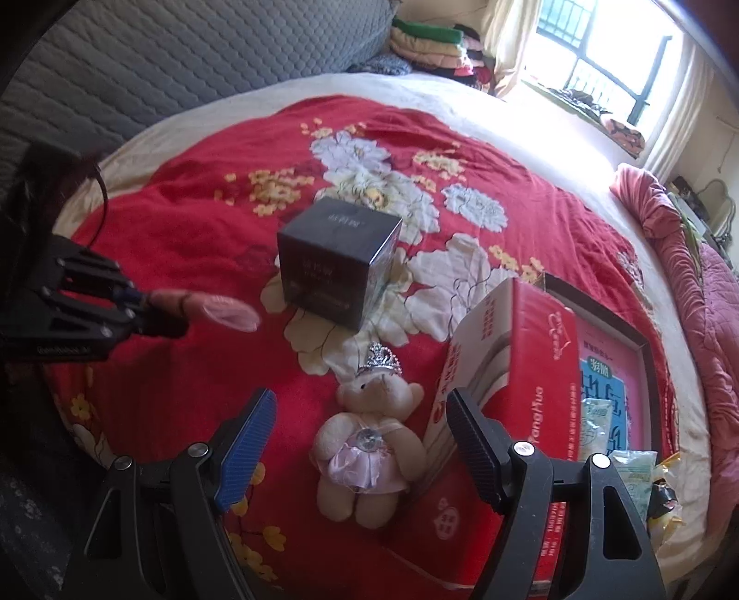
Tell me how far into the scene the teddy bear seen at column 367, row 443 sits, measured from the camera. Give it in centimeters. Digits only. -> 14.5
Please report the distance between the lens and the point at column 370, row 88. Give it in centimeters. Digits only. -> 68.3
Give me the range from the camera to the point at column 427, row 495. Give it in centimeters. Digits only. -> 12.5
